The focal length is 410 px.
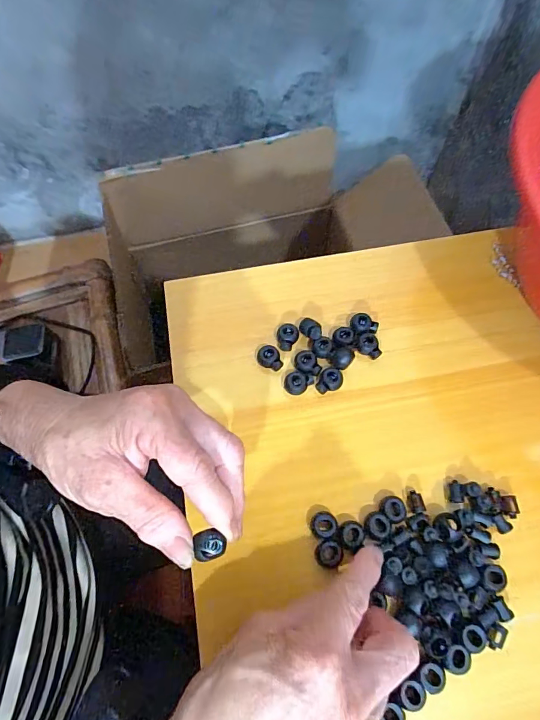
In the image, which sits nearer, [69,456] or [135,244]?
[69,456]

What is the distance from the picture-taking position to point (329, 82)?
0.80 metres

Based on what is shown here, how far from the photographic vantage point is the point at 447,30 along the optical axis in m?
0.78

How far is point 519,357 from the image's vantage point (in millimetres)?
332

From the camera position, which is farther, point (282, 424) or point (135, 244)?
point (135, 244)

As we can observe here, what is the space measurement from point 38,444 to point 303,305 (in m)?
0.22

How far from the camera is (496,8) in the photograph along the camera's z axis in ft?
2.43

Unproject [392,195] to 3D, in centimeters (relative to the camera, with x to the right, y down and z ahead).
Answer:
(21.9, -29.5, 73.5)

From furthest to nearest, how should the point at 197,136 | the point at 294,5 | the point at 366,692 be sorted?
1. the point at 197,136
2. the point at 294,5
3. the point at 366,692

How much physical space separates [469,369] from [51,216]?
967 millimetres

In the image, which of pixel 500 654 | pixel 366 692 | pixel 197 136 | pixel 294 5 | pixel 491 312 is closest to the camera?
pixel 366 692

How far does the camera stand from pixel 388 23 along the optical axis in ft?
2.50

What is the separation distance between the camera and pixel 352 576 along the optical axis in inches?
9.16

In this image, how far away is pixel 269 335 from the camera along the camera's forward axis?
0.34 m

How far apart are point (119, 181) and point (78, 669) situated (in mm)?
630

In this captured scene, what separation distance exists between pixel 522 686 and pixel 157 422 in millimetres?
266

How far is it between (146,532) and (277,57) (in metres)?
0.83

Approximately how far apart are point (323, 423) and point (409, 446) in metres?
0.07

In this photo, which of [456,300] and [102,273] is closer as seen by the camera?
[456,300]

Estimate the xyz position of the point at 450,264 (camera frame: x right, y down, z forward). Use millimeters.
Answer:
(161, -84, 365)

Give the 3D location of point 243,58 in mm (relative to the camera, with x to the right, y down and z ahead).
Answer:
(-48, -538, 734)

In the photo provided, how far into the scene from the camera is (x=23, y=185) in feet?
2.87

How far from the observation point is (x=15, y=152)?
81.4 cm
